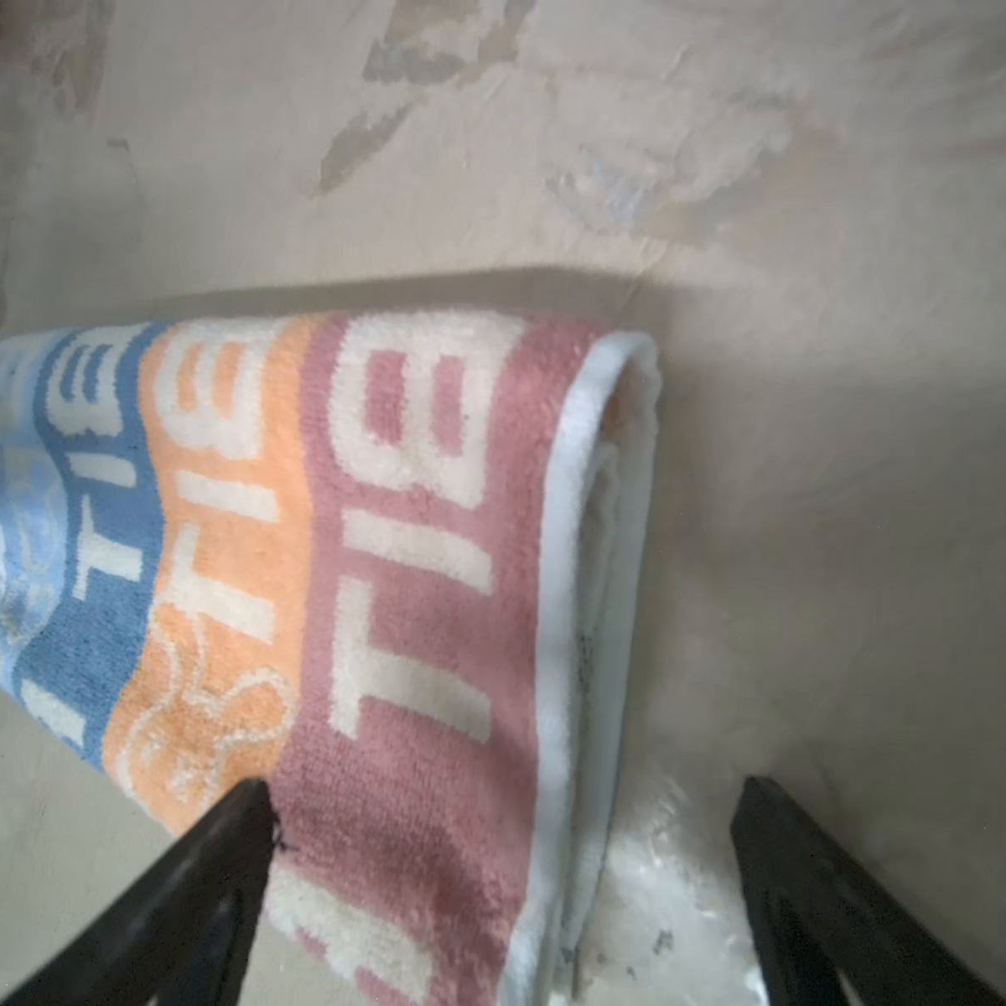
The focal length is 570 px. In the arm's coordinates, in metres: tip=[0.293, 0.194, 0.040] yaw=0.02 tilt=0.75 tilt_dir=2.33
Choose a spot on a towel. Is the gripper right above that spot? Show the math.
Towel: at (321, 518)
Spot straight below the gripper: (522, 800)
Gap right in the picture ≈ -0.047 m
Gap up in the picture ≈ 0.048 m
Picture right, in the arm's axes = (cos(yaw), sin(yaw)) = (cos(0.02), sin(0.02)) = (1.000, 0.020)
Picture up, in the arm's axes = (-sin(yaw), cos(yaw)) = (-0.020, 1.000)
Move = gap right * picture right + gap up * picture up = -0.047 * (1.000, 0.020) + 0.048 * (-0.020, 1.000) = (-0.048, 0.047) m
New position = tip + move = (0.293, 0.194) + (-0.048, 0.047) = (0.245, 0.241) m
Length of the move = sqrt((-0.048)^2 + 0.047^2) = 0.067 m
Lined up (within 0.02 m)? 0.067 >= 0.02, so no
